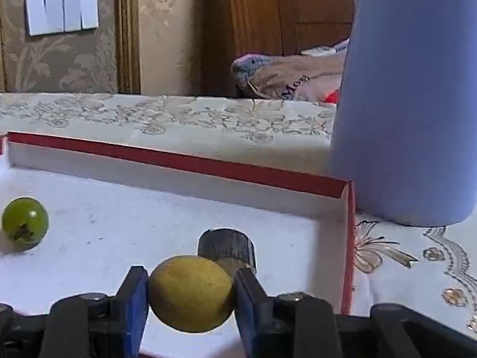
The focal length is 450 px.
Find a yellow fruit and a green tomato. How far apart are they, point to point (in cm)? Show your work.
Yellow fruit: at (191, 292), depth ≈ 13.0 cm
Green tomato: at (24, 222), depth ≈ 28.8 cm
Offset in the image plane ≈ 11.3 cm
Depth offset = 28.8 - 13.0 = 15.8 cm
Total distance = sqrt(offset in the image plane^2 + depth offset^2) = sqrt(11.3^2 + 15.8^2) = 19.4 cm
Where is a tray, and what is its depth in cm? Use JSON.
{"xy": [121, 206], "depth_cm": 35.2}
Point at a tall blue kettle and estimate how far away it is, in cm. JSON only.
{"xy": [418, 127], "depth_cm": 31.2}
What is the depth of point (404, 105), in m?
0.31
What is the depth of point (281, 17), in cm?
126.2
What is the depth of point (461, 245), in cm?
29.9
